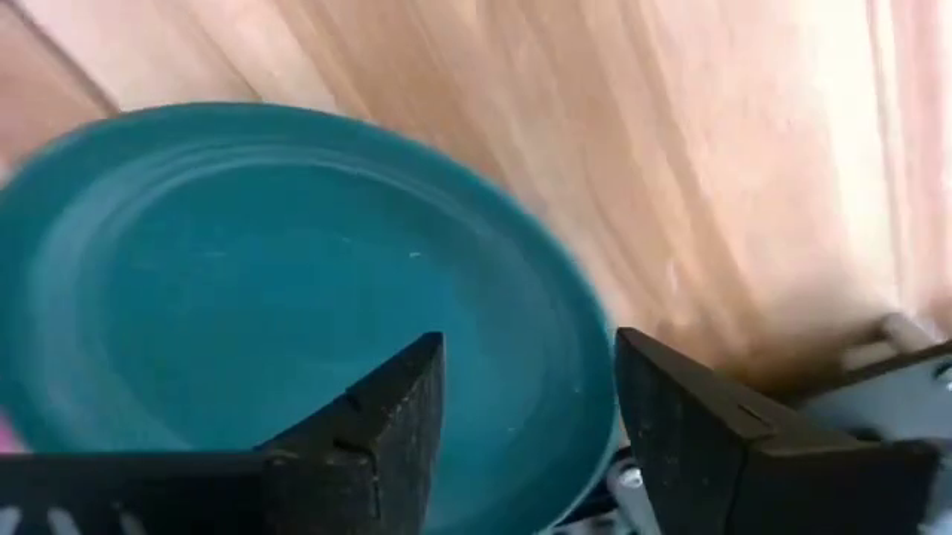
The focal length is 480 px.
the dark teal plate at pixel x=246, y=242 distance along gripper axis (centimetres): 4.2
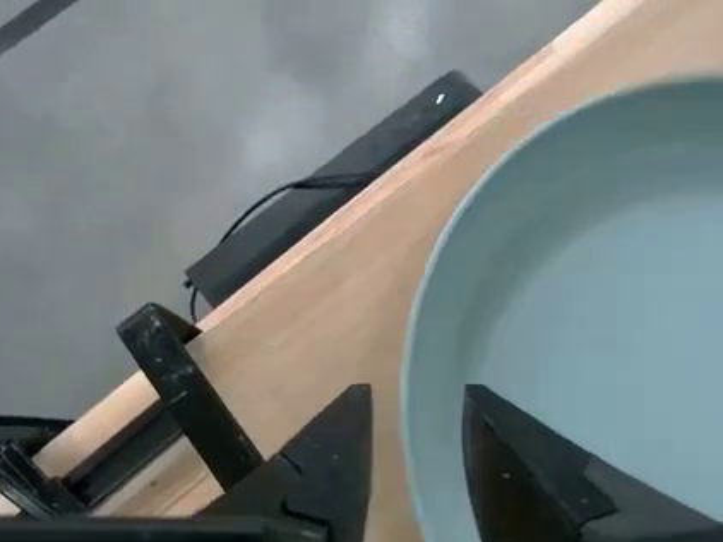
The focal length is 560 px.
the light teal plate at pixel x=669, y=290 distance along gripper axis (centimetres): 4.6
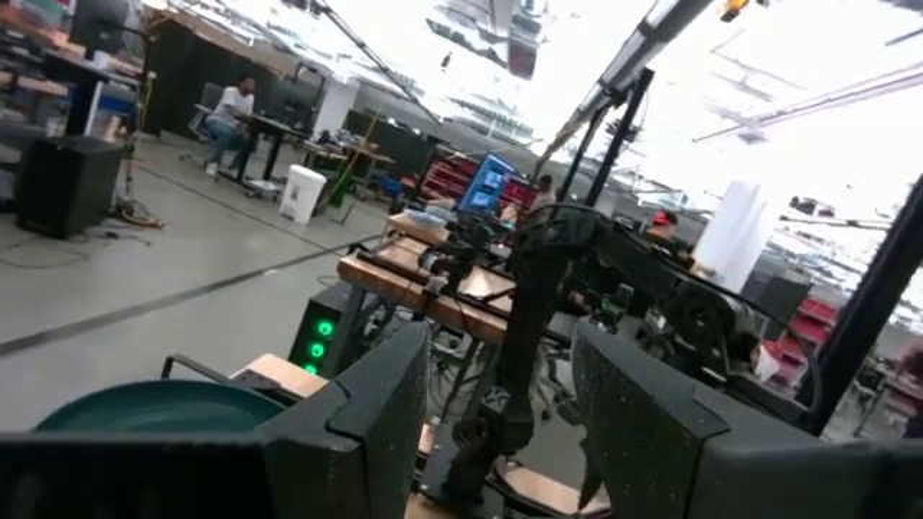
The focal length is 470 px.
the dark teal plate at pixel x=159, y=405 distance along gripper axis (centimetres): 20.5
